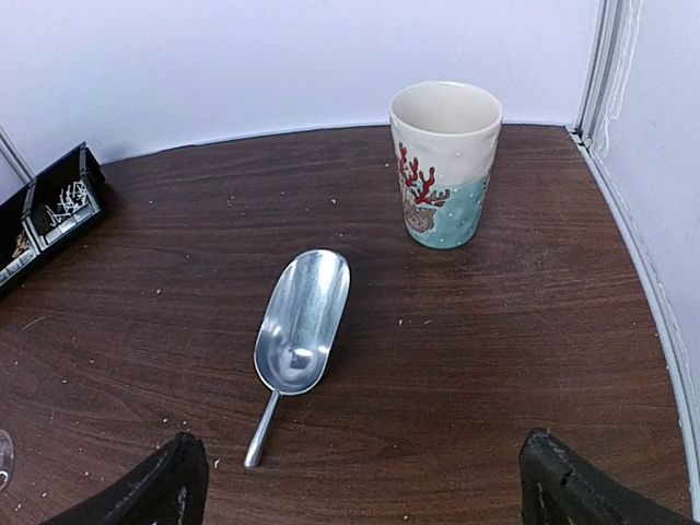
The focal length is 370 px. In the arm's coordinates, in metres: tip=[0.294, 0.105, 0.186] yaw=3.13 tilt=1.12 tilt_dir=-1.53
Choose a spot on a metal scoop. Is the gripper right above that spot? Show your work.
Metal scoop: at (307, 301)
Where the gripper would land: (394, 496)
Gap right in the picture ≈ -0.057 m
Gap up in the picture ≈ 0.143 m
Picture right, in the arm's axes = (cos(yaw), sin(yaw)) = (cos(3.13), sin(3.13)) = (-1.000, 0.012)
Picture up, in the arm's axes = (-sin(yaw), cos(yaw)) = (-0.012, -1.000)
Move = gap right * picture right + gap up * picture up = -0.057 * (-1.000, 0.012) + 0.143 * (-0.012, -1.000) = (0.055, -0.144) m
New position = tip + move = (0.294, 0.105) + (0.055, -0.144) = (0.349, -0.039) m
Distance to move = sqrt(0.055^2 + (-0.144)^2) = 0.154 m
Lined up (within 0.02 m)? 0.154 >= 0.02, so no
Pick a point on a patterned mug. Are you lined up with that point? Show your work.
Patterned mug: at (445, 123)
Where the gripper would land: (394, 496)
Gap right in the picture ≈ 0.075 m
Gap up in the picture ≈ 0.280 m
Picture right, in the arm's axes = (cos(yaw), sin(yaw)) = (cos(3.13), sin(3.13)) = (-1.000, 0.012)
Picture up, in the arm's axes = (-sin(yaw), cos(yaw)) = (-0.012, -1.000)
Move = gap right * picture right + gap up * picture up = 0.075 * (-1.000, 0.012) + 0.280 * (-0.012, -1.000) = (-0.078, -0.279) m
New position = tip + move = (0.294, 0.105) + (-0.078, -0.279) = (0.216, -0.174) m
Distance to move = sqrt((-0.078)^2 + (-0.279)^2) = 0.290 m
Lined up (within 0.02 m)? 0.290 >= 0.02, so no
